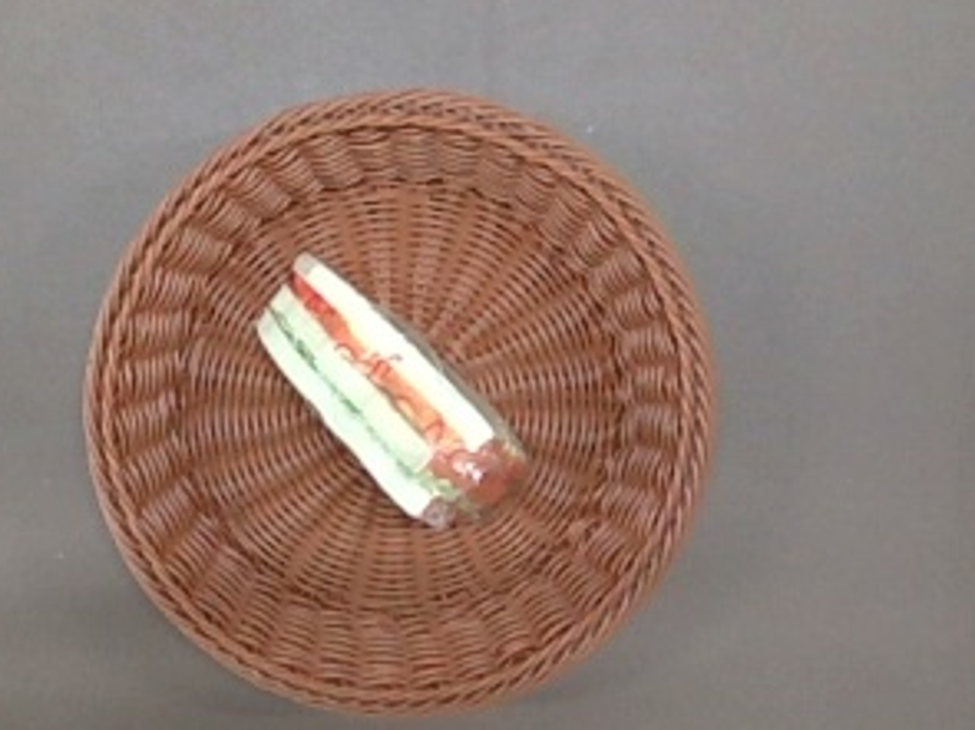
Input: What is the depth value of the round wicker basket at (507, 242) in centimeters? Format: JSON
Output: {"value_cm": 59.7}
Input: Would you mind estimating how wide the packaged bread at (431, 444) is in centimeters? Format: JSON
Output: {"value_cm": 5.6}
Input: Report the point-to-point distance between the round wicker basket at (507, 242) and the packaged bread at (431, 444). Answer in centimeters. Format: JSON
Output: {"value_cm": 11.3}
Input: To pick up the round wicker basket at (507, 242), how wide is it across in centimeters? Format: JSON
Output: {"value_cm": 27.5}
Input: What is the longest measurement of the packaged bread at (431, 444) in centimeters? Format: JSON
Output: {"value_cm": 13.4}
